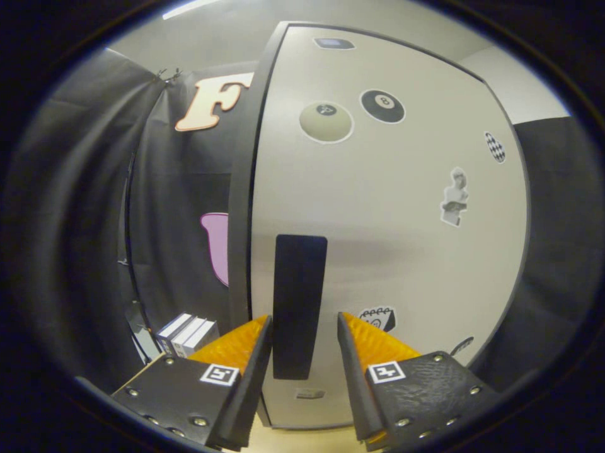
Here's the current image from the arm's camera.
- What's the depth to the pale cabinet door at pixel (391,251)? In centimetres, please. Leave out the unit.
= 13.9
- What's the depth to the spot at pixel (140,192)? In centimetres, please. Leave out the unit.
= 40.3
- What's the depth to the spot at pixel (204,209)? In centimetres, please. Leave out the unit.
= 43.6
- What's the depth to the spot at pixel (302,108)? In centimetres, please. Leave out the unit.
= 12.7
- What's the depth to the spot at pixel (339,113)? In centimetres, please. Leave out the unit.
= 12.8
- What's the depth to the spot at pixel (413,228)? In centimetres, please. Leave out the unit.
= 13.9
